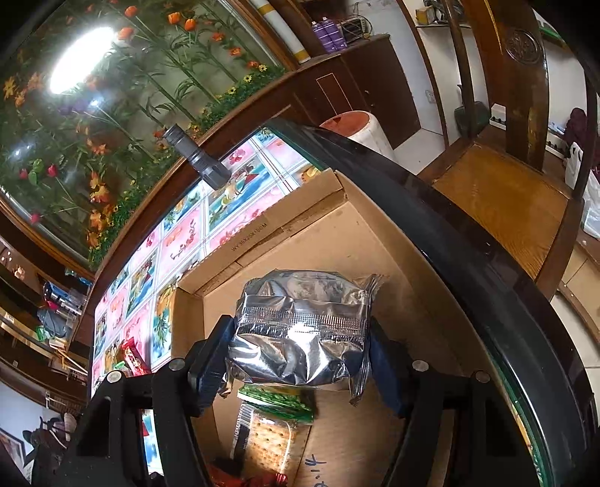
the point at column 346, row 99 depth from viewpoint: 40.7in
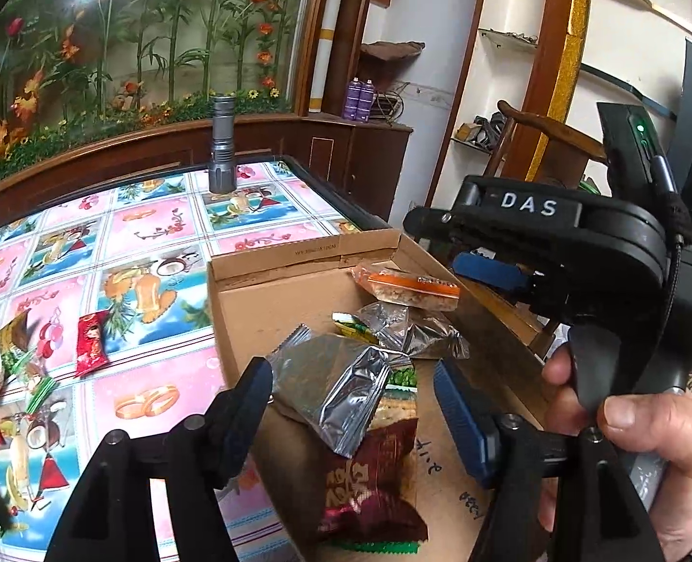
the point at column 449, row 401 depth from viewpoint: 3.6in
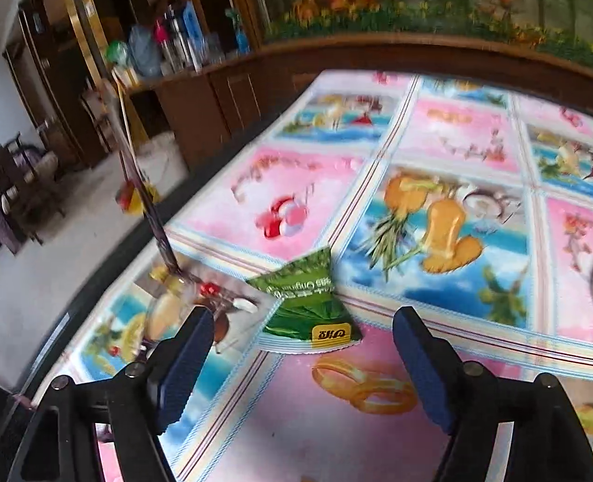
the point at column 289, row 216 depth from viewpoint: 8.6in
